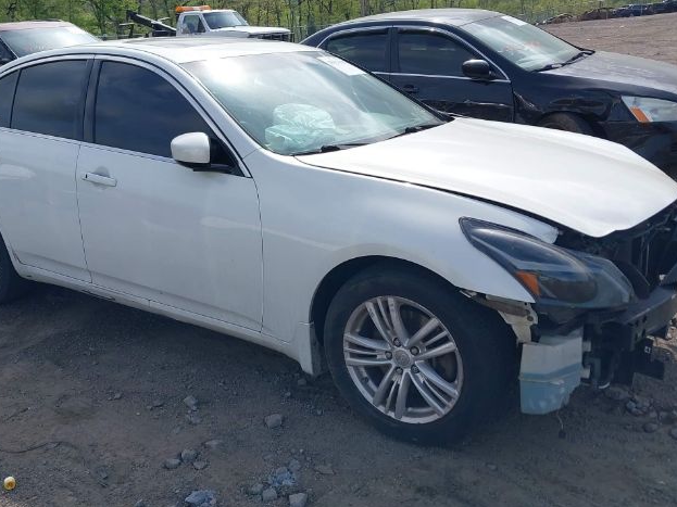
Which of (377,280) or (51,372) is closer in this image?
(377,280)

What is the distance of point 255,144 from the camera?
3.66 m

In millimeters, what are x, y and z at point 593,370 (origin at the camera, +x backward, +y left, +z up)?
(-3110, -1014, -466)

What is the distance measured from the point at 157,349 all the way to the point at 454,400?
203 centimetres

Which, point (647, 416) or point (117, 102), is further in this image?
point (117, 102)

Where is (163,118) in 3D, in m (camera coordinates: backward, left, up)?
(-3.99, 0.92, 0.71)

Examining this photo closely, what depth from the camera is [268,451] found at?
3440 millimetres

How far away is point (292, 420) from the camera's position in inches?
145

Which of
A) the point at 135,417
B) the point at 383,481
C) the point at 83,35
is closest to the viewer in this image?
the point at 383,481

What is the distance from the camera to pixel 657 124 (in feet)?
22.4

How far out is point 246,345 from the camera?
14.7 feet

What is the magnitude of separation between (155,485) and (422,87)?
17.1ft

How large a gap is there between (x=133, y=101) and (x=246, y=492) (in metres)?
2.20

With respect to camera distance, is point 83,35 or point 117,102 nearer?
point 117,102

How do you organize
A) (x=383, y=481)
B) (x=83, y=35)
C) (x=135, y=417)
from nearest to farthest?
(x=383, y=481), (x=135, y=417), (x=83, y=35)

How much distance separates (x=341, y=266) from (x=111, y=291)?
5.20 feet

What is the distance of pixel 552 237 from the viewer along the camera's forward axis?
3.05m

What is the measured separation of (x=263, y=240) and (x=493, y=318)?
3.62ft

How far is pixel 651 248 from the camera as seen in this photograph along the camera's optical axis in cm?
355

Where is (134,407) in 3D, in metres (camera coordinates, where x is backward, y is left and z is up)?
(-3.87, 1.04, -0.78)

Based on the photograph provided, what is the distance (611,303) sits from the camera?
3.00 m

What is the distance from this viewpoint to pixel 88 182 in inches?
164

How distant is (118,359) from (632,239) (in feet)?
9.27
